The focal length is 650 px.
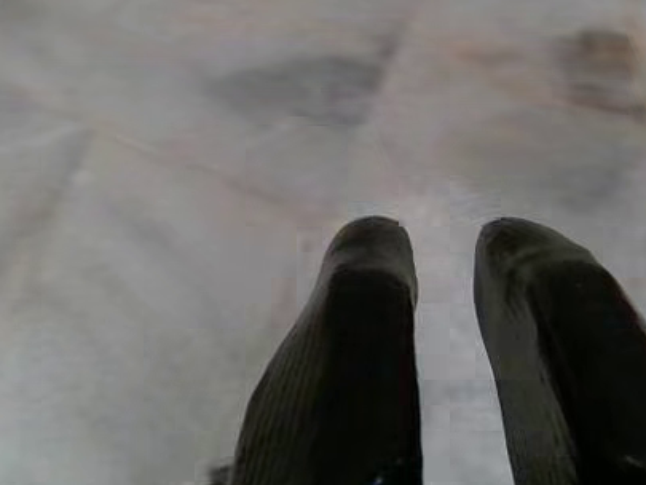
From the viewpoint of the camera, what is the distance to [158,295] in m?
0.689

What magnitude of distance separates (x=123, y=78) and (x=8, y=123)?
148 mm

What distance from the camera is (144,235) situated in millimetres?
706

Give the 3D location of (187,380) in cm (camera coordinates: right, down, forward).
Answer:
(-13.7, 13.8, 67.0)

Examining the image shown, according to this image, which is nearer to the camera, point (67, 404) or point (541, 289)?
point (541, 289)

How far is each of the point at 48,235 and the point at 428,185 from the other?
1.383ft

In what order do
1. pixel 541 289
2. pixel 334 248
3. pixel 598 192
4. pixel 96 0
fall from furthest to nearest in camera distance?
pixel 96 0, pixel 598 192, pixel 334 248, pixel 541 289

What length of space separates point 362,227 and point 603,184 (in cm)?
64.3

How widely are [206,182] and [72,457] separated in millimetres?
310

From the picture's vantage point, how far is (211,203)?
70.4 cm

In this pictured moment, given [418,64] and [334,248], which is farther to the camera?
[418,64]

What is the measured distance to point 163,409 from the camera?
66.9 centimetres

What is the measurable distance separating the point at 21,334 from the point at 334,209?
35.8 centimetres

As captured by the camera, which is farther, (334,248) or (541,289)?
(334,248)

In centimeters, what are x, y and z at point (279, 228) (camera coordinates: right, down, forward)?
(-4.5, -1.6, 68.7)

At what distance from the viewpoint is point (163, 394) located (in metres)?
0.671

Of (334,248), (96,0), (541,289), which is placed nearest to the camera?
(541,289)

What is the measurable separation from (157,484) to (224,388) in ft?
0.365

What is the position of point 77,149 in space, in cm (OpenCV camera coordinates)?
(-28.5, -10.9, 75.0)

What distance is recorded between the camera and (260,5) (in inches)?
29.90

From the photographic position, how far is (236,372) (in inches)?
26.20

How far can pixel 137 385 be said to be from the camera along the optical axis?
2.220ft

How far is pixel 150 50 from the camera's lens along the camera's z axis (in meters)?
0.767
